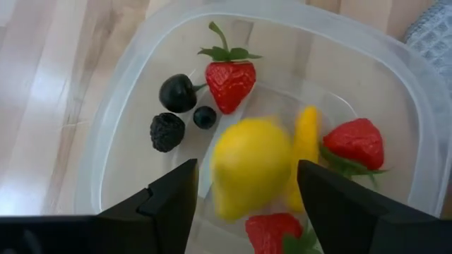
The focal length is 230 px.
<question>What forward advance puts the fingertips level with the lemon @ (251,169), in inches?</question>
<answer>0.3</answer>
